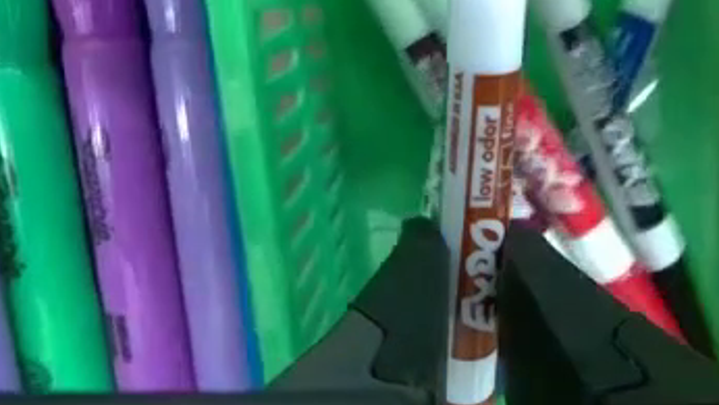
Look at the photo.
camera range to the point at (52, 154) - 5.6 in
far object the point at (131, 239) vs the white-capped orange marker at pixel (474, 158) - the point at (131, 239)
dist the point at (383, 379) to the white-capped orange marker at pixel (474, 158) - 1.4 in
